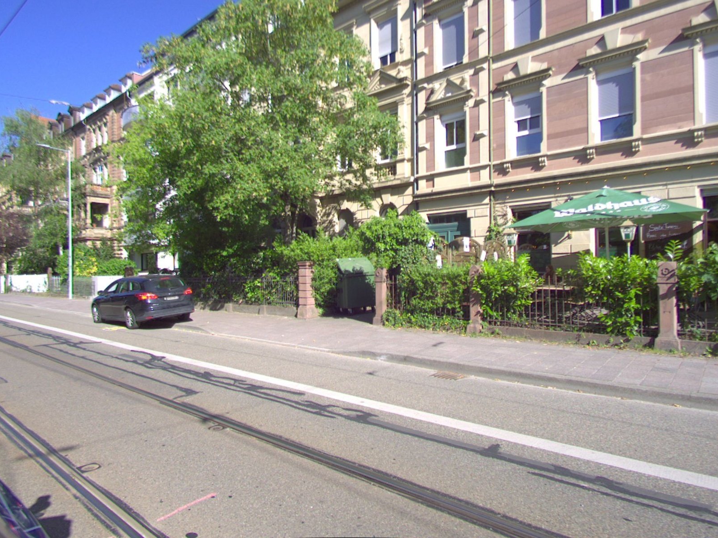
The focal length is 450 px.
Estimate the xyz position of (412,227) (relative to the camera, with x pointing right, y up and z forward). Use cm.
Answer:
(129, 98, 1090)

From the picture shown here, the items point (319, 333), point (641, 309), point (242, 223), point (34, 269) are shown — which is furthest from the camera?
point (34, 269)

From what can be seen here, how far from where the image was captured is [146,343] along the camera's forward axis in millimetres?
10453

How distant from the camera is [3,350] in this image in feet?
31.0

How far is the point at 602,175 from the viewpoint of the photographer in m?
13.4

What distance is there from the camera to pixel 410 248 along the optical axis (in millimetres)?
11123

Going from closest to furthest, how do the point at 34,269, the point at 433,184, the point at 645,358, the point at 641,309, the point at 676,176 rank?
the point at 645,358 → the point at 641,309 → the point at 676,176 → the point at 433,184 → the point at 34,269

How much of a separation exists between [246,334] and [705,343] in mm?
9716

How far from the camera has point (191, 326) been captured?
13196 mm

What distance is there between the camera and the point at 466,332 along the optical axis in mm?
9849

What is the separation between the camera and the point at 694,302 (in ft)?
27.5

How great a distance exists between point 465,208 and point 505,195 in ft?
4.86

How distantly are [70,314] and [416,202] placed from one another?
52.0 ft

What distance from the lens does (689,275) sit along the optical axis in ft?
25.2

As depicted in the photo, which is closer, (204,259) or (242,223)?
(242,223)

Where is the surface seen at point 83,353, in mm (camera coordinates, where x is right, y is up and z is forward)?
(-5645, -1688, 9067)

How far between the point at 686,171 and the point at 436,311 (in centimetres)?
805

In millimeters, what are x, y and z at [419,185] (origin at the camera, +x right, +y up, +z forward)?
(2360, 3177, 17607)

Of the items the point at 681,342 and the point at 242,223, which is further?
the point at 242,223

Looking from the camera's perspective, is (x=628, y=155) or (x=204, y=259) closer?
(x=628, y=155)

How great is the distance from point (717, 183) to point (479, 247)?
6.19 m

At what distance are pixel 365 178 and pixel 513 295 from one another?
9809 mm

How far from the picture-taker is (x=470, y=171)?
16.2 m
